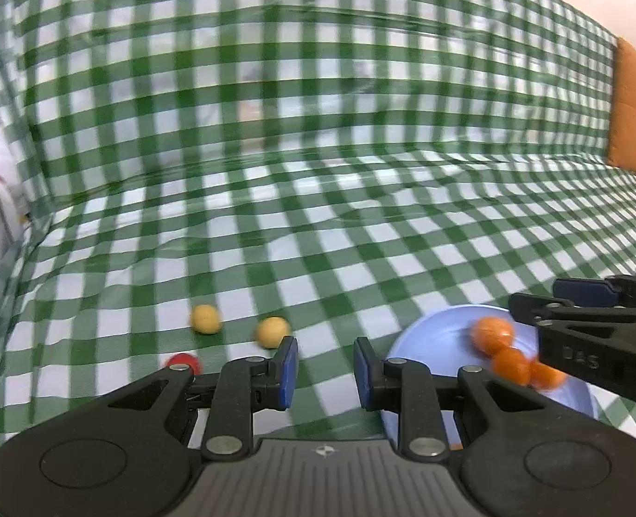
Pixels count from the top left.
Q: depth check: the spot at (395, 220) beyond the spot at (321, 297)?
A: Yes.
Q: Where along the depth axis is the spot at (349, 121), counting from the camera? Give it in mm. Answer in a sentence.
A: The depth is 527 millimeters.
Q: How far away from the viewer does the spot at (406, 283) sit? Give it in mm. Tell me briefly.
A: Around 349 millimeters.
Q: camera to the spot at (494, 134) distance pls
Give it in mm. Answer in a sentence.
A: It's about 612 millimeters away.
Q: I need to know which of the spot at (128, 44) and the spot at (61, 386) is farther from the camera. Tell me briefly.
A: the spot at (128, 44)
